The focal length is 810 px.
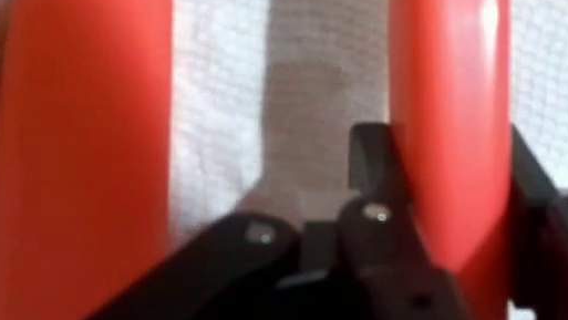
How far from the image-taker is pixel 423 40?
140 millimetres

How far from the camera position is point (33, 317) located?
0.180 meters

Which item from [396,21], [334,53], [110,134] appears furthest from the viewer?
[334,53]

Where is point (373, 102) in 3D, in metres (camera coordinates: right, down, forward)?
(0.024, -0.015, 0.213)

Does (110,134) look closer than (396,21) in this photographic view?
No

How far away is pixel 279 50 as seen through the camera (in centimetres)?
20.9

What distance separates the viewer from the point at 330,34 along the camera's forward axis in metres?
0.209

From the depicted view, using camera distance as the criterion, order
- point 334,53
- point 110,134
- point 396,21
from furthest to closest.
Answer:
1. point 334,53
2. point 110,134
3. point 396,21

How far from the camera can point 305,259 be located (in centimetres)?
12.6

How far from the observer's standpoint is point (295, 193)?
0.708 feet

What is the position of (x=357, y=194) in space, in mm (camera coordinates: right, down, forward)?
(12, 6, 138)

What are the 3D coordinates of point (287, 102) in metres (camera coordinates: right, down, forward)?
(0.001, -0.015, 0.211)

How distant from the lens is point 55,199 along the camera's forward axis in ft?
0.581

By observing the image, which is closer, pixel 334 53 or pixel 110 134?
pixel 110 134

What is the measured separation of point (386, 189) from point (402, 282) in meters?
0.036

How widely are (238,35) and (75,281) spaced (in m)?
0.073

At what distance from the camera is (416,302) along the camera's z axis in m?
0.099

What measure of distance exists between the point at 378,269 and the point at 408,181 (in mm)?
41

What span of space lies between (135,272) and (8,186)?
0.033 metres

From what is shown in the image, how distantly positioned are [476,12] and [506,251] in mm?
42

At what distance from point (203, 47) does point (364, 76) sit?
43mm

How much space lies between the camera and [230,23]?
207mm
